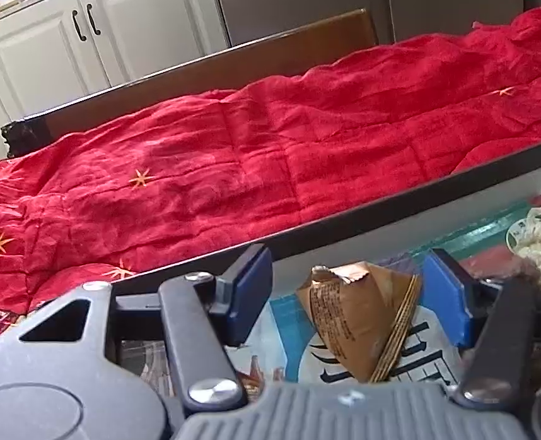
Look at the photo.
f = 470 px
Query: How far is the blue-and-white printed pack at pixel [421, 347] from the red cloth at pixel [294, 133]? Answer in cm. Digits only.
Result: 20.0
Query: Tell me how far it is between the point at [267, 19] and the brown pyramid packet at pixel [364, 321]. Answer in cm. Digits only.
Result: 112.5
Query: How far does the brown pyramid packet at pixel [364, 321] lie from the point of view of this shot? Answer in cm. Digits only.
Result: 17.8
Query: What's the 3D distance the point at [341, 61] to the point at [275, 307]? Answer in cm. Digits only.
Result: 25.5
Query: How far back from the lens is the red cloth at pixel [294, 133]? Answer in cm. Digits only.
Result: 34.4
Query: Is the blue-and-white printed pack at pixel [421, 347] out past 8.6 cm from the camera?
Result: yes
